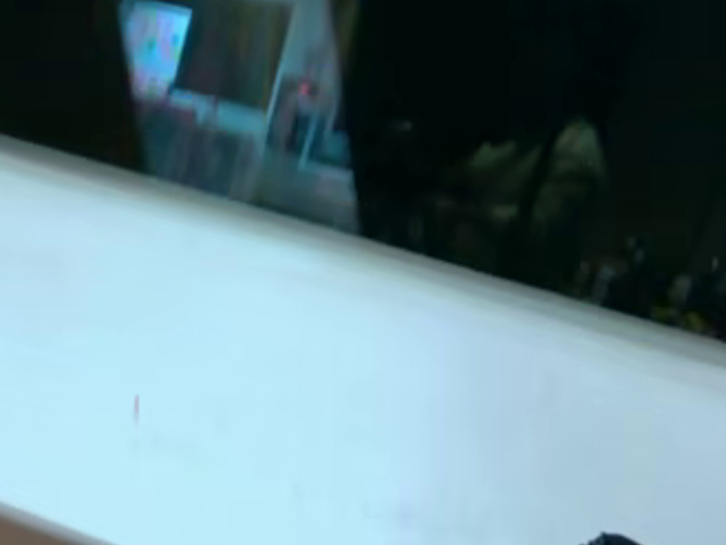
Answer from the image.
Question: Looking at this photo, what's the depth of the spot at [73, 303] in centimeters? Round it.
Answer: around 67 centimetres

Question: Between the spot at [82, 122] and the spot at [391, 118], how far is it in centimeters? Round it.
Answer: around 30 centimetres

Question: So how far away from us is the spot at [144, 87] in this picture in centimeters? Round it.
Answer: around 67 centimetres

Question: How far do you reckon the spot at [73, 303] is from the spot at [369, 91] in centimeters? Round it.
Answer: around 34 centimetres

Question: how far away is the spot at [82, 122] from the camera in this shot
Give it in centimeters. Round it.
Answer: around 67 centimetres

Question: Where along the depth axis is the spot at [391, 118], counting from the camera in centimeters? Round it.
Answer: around 67 centimetres

